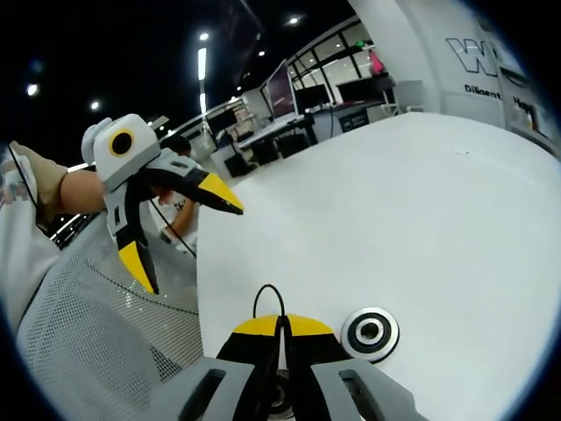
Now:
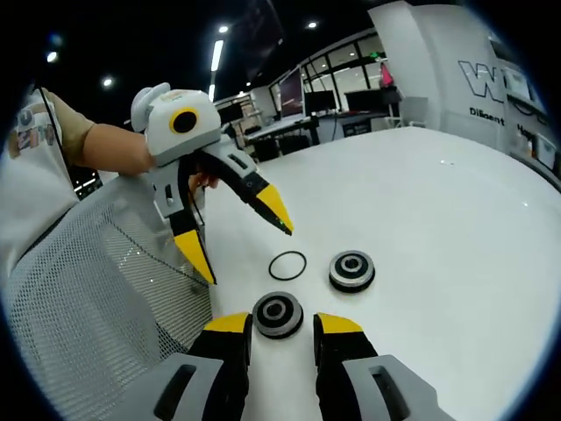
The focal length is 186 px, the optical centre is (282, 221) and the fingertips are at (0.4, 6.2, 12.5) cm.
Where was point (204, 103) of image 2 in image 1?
[136, 122]
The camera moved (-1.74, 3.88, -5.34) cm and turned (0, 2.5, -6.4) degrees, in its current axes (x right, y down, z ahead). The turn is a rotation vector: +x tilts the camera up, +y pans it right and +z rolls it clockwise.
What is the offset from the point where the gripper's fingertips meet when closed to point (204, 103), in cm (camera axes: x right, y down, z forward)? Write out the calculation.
Match in image 1: (136, 122)
Lens distortion: too large to triangulate
Depth ≈ 13.4 cm
Right of the camera ≈ -7.2 cm
Down from the camera ≈ -10.9 cm
From the fingertips = (right, down, depth) - fingertips = (-7.2, -10.9, 13.4) - (0.4, 6.2, 12.5) = (-7.6, -17.1, 0.9) cm
Between the fingers? no
